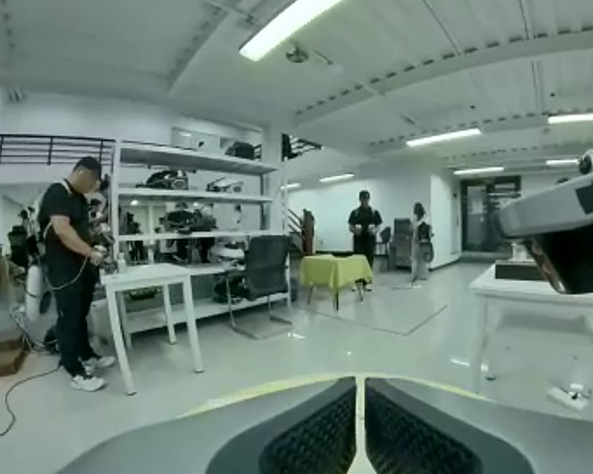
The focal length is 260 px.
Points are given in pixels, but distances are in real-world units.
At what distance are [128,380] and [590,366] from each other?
8.057 feet

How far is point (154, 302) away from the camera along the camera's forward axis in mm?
3138

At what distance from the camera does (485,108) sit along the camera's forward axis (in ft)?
10.75

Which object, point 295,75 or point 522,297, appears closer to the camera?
point 522,297

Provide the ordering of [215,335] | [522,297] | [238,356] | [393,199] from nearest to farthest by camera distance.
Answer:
[522,297] < [238,356] < [215,335] < [393,199]

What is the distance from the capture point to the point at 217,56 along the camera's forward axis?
8.893ft

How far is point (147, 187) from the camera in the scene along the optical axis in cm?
265.8

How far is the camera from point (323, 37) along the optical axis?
2358 millimetres

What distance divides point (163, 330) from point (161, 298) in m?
0.55

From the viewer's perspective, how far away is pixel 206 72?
9.905ft

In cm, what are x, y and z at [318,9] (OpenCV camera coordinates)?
(7.2, -162.1, 157.0)

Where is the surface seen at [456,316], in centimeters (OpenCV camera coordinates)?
(190.3, 97.0, 270.5)

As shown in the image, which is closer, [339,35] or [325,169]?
[339,35]

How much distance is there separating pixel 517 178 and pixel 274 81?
5.69m

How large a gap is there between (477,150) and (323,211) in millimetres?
4354

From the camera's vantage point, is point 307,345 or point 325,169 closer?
point 307,345

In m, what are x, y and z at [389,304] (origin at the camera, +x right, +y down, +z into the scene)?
(1.287, 0.949, 3.445)

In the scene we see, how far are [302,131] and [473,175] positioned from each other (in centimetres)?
437.5

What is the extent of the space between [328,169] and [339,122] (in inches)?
90.60

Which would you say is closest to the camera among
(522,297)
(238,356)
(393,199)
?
(522,297)

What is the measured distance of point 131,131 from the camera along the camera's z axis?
7068 millimetres

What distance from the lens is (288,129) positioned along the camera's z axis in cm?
438.7

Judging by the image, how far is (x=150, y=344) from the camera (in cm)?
240.8
